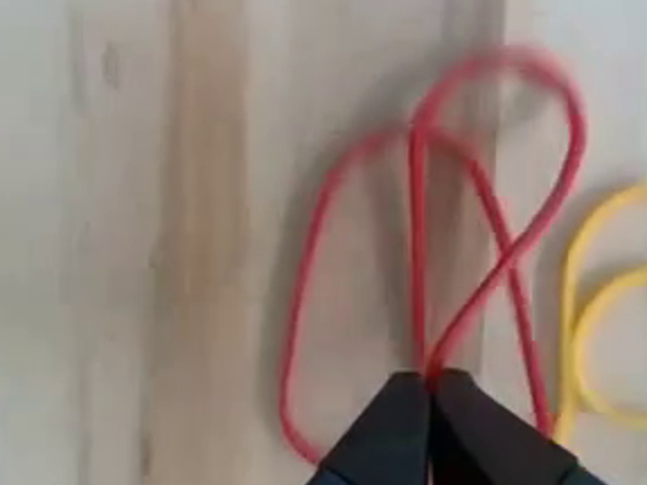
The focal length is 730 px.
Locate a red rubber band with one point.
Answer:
(418,231)

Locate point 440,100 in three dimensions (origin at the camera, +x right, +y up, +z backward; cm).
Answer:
(2.1, 2.5, -12.8)

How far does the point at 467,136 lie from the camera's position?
5.08 inches

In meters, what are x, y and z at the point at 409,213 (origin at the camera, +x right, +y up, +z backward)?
(0.016, 0.005, -0.131)

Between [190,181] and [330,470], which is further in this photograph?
[190,181]

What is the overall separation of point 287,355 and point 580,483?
76mm

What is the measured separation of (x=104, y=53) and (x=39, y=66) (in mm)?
11

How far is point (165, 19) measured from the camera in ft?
0.417

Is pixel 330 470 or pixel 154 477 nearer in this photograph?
pixel 330 470

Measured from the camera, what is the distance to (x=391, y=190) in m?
0.131

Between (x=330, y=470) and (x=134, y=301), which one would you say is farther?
(x=134, y=301)

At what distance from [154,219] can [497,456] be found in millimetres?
81

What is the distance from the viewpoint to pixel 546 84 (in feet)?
0.417

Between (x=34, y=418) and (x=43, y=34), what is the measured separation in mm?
69

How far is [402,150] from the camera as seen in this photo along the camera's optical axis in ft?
0.425

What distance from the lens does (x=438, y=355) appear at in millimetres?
133

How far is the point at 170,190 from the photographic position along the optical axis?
0.432 feet

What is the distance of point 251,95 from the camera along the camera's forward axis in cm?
12.9
